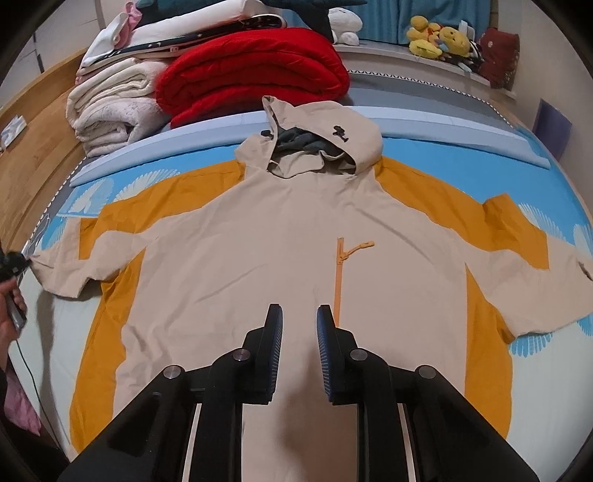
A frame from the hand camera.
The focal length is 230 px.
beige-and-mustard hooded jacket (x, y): (297, 237)
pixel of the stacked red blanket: (252, 74)
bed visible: Yes.
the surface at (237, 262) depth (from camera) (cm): 28.9
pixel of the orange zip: (339, 282)
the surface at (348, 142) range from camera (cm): 32.9
